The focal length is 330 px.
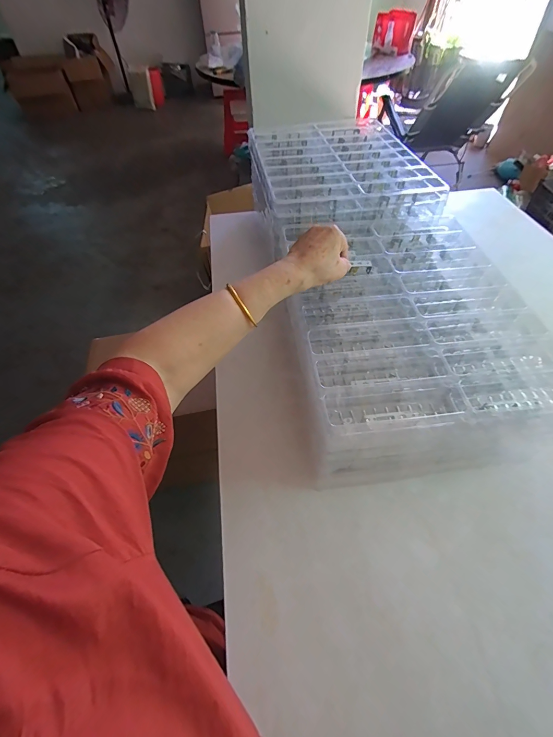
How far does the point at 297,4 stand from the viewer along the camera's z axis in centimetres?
152.0

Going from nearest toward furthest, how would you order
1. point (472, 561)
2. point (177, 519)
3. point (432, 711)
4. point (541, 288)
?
point (432, 711)
point (472, 561)
point (541, 288)
point (177, 519)

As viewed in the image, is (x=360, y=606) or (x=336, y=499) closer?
(x=360, y=606)

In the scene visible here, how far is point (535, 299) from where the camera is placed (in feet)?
2.386

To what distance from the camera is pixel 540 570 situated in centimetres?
42.2

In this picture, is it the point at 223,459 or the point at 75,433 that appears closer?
the point at 75,433

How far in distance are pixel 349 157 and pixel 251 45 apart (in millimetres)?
1361

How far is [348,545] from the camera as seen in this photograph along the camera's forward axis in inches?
17.49

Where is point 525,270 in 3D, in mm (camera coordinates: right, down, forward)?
(594, -233, 797)

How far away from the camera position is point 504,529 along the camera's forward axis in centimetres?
45.5

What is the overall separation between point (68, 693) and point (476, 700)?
0.414 meters

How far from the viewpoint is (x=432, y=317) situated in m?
0.521

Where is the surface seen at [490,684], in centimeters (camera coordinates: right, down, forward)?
(23.2, 34.3, 36.3)

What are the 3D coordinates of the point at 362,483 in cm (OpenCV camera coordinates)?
(12.6, 16.9, 49.0)

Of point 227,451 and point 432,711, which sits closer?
point 432,711

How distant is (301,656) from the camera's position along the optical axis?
374 millimetres

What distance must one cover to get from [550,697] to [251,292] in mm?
551

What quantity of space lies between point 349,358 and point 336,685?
0.375 meters

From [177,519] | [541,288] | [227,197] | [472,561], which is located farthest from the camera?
[227,197]

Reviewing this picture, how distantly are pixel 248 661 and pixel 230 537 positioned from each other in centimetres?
13.2

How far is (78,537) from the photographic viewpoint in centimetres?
19.6

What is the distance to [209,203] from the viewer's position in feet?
6.194

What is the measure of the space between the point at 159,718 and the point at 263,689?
0.231m
